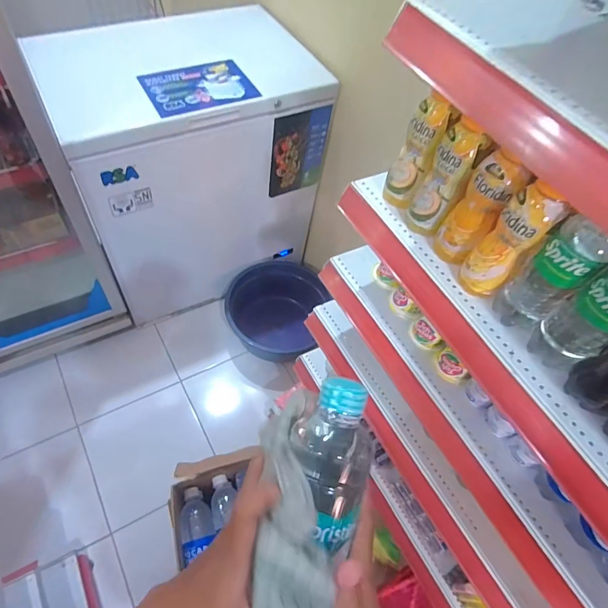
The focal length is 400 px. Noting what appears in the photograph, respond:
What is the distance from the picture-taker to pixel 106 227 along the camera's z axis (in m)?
1.175

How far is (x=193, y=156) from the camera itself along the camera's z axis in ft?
3.811

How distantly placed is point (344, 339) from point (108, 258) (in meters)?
0.844

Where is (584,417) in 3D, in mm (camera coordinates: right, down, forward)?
(320, 133, 483)

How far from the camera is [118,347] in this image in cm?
159.0

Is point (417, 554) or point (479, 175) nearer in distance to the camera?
point (479, 175)

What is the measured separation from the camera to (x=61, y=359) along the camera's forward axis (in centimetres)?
152.2

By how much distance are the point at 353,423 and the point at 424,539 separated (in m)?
0.829

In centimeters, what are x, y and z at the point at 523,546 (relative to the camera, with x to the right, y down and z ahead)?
(31.2, 35.1, 57.9)

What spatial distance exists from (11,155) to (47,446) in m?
0.998

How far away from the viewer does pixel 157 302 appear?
1560mm

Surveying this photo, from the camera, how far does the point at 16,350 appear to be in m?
1.344

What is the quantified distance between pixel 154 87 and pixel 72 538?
4.573ft

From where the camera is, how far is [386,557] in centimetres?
111.8

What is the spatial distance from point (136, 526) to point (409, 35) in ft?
4.869

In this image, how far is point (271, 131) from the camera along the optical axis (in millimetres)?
1253

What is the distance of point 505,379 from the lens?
0.517 meters

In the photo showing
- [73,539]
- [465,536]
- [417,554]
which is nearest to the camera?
[465,536]

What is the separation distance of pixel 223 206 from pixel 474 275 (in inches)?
39.81

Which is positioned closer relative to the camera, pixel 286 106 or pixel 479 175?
pixel 479 175

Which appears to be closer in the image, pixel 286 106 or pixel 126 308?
pixel 286 106

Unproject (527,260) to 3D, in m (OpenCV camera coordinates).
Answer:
(0.262, -0.049, 0.505)

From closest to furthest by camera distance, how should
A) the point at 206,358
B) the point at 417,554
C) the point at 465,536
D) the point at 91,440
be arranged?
the point at 465,536 → the point at 417,554 → the point at 91,440 → the point at 206,358
